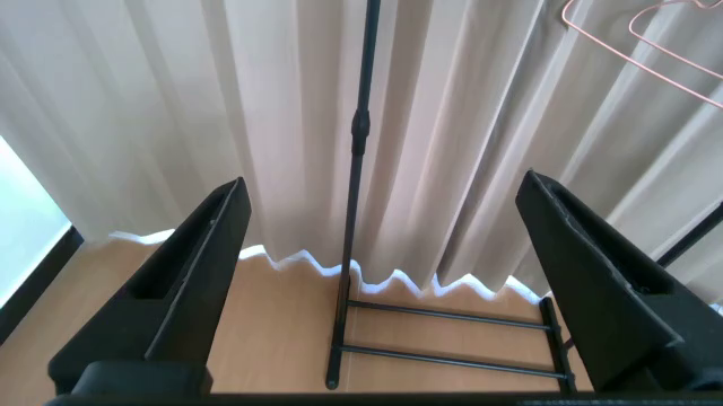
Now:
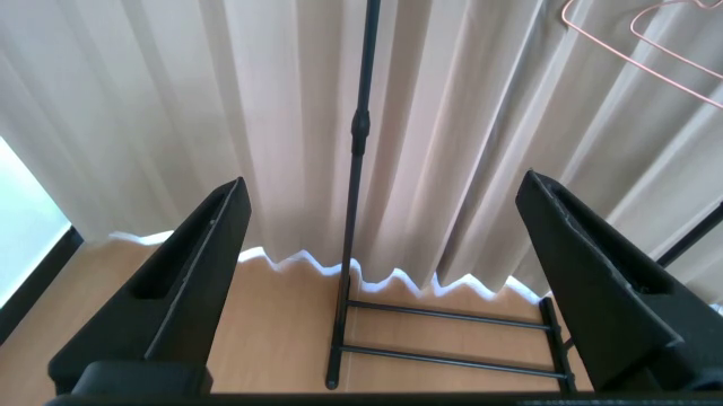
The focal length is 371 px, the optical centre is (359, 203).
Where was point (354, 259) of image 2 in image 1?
[354, 260]
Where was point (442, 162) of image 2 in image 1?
[442, 162]
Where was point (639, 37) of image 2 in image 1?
[639, 38]
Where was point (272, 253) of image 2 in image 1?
[273, 252]
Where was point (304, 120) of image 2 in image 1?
[305, 119]
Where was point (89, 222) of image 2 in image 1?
[90, 222]
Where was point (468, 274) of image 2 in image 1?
[468, 274]
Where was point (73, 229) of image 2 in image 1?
[74, 229]
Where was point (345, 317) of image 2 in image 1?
[345, 317]
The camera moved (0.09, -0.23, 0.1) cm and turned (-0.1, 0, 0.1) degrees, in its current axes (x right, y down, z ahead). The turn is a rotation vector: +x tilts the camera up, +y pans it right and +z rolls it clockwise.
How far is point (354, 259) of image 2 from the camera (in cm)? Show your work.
Same point in image 1: (354, 260)
Lens distortion: small
Without the rotation = (354, 260) rotated by (0.1, 0, -0.1) degrees = (354, 259)
Disparity in x = 354 − 354 = 0 px, too small to triangulate
Depth ≈ 137.1 cm
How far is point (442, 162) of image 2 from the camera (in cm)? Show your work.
Same point in image 1: (442, 162)
Lens distortion: small
Without the rotation = (442, 162) rotated by (0.1, 0, -0.1) degrees = (442, 161)
Disparity in y = 161 − 162 = -1 px, too small to triangulate
Depth ≈ 100.2 cm
